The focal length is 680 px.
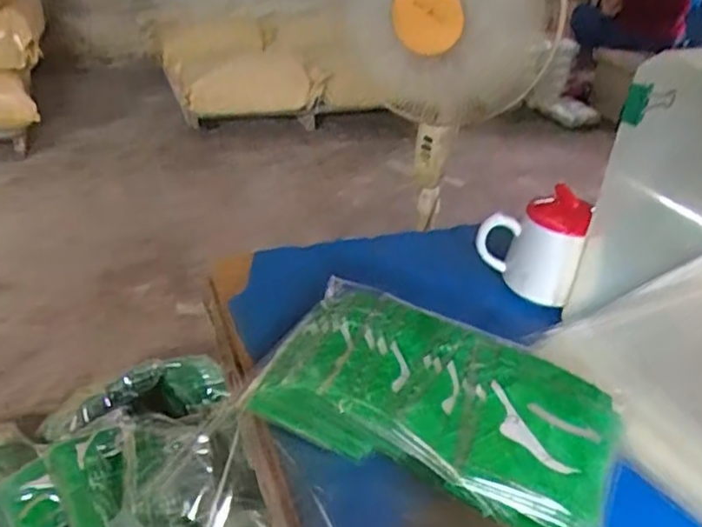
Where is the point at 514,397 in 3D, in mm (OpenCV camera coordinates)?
(128, 105, 529)

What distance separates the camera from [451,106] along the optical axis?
1.31m

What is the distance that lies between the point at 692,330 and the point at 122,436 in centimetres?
100.3

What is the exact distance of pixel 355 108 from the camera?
2.42 metres

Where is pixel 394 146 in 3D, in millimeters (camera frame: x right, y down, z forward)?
(153, -407, 2372)

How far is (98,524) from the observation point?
120.2cm

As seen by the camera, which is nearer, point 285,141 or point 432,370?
point 432,370

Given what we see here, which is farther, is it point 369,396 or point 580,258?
point 580,258

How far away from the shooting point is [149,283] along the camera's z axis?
1936 mm

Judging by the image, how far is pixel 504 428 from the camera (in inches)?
19.82

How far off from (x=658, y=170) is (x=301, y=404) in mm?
386

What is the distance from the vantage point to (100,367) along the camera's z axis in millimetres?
1814

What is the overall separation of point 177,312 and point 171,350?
11.7 cm

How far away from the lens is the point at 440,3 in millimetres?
1048

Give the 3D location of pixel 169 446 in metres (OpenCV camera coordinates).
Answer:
(-0.339, 0.342, 1.278)

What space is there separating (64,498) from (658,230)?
43.32 inches

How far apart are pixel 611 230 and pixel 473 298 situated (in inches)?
7.08

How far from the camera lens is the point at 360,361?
0.55 m

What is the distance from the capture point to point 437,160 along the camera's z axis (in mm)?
1324

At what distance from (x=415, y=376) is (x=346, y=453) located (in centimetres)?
8.1

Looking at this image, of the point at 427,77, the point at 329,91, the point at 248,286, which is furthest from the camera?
the point at 329,91

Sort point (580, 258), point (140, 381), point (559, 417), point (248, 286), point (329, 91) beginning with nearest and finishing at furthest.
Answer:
point (559, 417), point (580, 258), point (248, 286), point (140, 381), point (329, 91)

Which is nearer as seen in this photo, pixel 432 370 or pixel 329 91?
pixel 432 370
